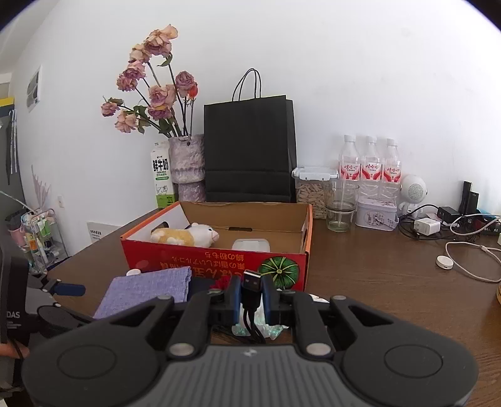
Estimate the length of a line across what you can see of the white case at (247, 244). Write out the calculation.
Real size ≈ 6.1 cm
Edge pixels: (233, 244), (269, 245)
Size in the image = √((269 - 233)² + (245 - 244)²) = 36 px
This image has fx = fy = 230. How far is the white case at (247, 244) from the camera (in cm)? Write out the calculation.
Distance = focal length × real size / size in the image = 230 × 6.1 / 36 = 39.0 cm
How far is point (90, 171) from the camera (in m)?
1.023
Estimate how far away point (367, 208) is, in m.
0.522
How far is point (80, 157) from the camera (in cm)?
102.1
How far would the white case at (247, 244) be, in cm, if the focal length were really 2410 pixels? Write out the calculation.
Distance = focal length × real size / size in the image = 2410 × 6.1 / 36 = 408.4 cm
